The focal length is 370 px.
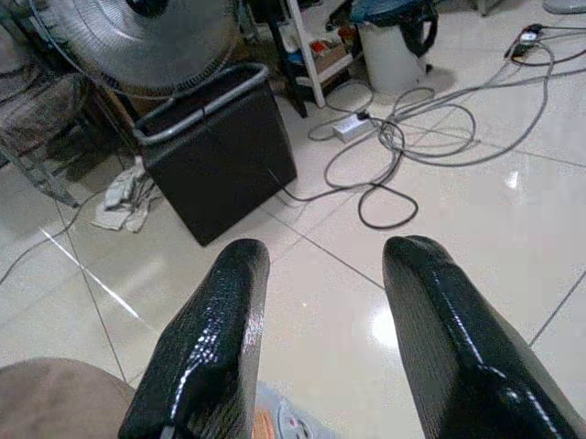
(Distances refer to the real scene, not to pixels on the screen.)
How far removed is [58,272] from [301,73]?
108.8 cm

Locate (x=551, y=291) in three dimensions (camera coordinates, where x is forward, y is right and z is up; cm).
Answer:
(68.6, 47.3, -13.3)

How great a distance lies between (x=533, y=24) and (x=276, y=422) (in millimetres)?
1539

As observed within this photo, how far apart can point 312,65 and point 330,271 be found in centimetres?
82.0

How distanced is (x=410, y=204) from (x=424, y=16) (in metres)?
0.651

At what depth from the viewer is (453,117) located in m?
1.123

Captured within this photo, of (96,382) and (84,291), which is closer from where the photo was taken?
(96,382)

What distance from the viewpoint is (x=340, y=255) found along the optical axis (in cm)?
89.2

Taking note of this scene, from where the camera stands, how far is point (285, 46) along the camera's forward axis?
1.426 m

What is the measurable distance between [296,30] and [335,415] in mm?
1174

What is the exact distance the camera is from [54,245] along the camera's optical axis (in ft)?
4.346

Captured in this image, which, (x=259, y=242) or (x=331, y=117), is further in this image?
(x=331, y=117)

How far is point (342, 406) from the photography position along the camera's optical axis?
653mm

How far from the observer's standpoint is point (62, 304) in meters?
1.081

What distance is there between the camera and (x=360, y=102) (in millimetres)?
1351

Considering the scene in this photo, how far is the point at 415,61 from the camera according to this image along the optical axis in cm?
125.6

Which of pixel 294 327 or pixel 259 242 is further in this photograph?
pixel 294 327

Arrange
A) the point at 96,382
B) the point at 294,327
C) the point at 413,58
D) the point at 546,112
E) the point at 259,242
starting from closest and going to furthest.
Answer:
the point at 259,242, the point at 96,382, the point at 294,327, the point at 546,112, the point at 413,58

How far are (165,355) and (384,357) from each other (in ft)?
2.304

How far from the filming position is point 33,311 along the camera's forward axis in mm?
1100

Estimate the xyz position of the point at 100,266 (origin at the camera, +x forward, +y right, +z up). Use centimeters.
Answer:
(115.4, -60.5, -14.7)

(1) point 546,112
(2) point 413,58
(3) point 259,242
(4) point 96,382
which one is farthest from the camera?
(2) point 413,58

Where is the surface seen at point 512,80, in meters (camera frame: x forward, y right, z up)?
(1.160, 0.677, 0.433)
